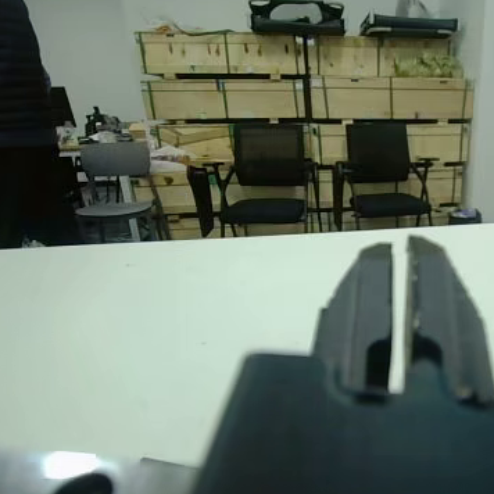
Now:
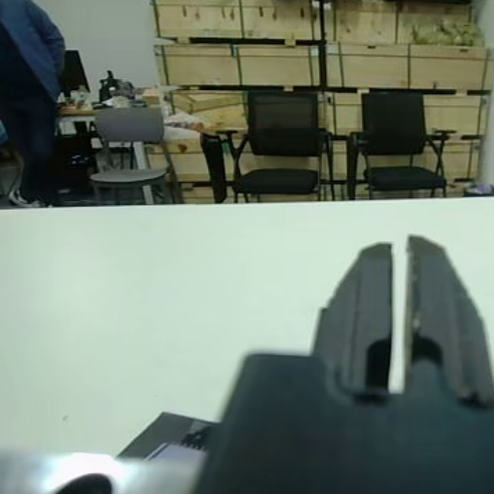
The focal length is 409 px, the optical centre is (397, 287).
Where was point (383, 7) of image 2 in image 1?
[365, 42]
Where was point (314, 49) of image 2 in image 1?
[298, 83]
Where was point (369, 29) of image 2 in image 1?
[352, 63]
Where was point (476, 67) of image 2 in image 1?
[456, 97]
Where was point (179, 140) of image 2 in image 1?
[165, 173]
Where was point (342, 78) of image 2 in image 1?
[326, 110]
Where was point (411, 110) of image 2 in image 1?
[395, 139]
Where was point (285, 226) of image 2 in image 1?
[270, 259]
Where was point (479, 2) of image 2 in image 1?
[457, 36]
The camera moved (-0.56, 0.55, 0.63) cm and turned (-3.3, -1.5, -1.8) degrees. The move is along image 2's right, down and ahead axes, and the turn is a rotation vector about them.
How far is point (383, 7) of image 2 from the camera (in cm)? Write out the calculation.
Match in image 1: (365, 42)
Lens distortion: small
Corrected for the turn = (365, 42) rotated by (3.3, 1.5, 1.8) degrees = (383, 8)
Parallax in y = 8 − 7 = 1 px, too small to triangulate
Estimated depth ≈ 246.9 cm
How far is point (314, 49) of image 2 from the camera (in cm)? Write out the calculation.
Match in image 1: (298, 83)
Lens distortion: small
Corrected for the turn = (298, 83) rotated by (3.3, 1.5, 1.8) degrees = (313, 51)
Parallax in y = 51 − 49 = 2 px, too small to triangulate
Estimated depth ≈ 250.8 cm
